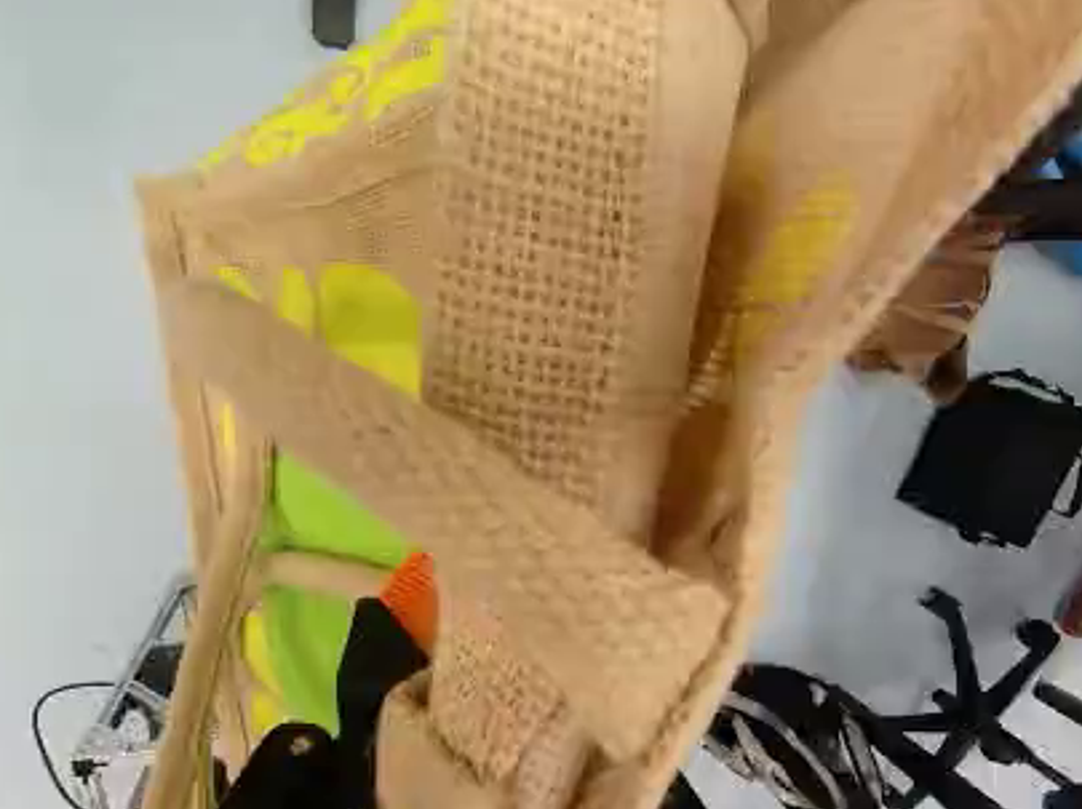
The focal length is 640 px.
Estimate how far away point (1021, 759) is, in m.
1.437
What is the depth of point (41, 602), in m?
1.197
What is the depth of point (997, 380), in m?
1.420
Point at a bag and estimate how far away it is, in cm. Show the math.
Pixel: (1000, 452)
Edges: (968, 540), (1047, 383)
Size in the image = sqrt((1047 - 968)**2 + (540 - 383)**2) = 176 px
Real size ~ 37.9 cm
Distance = focal length * real size / size in the image = 640 * 37.9 / 176 = 137.8 cm
